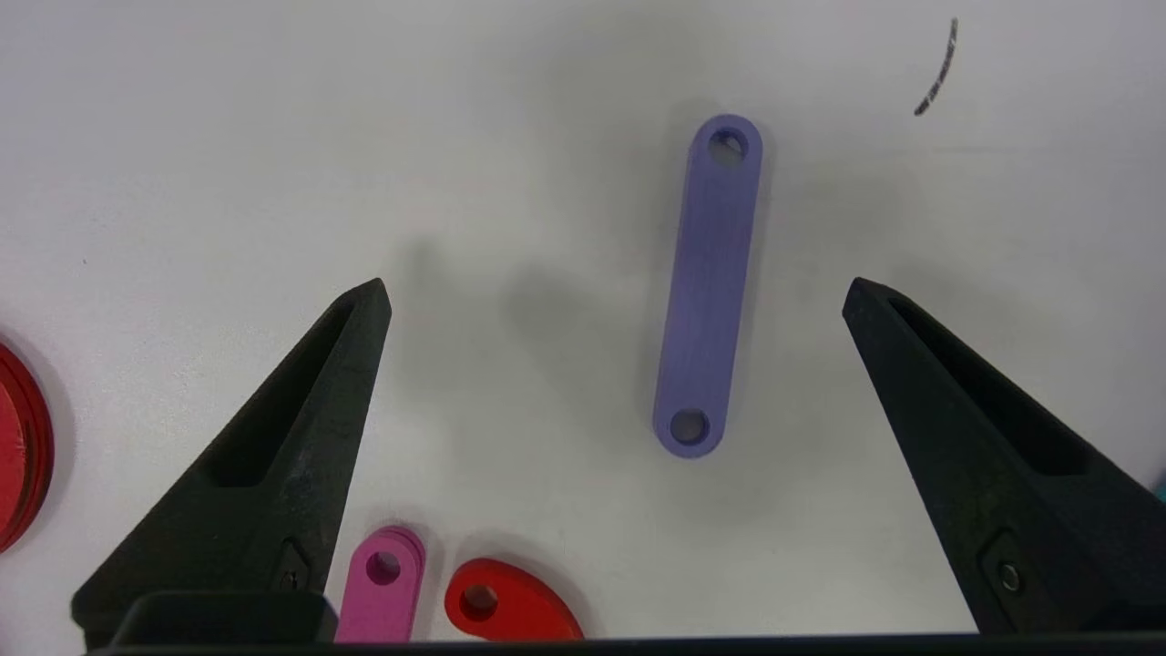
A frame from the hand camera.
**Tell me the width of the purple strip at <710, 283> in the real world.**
19 mm

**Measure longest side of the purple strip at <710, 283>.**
87 mm

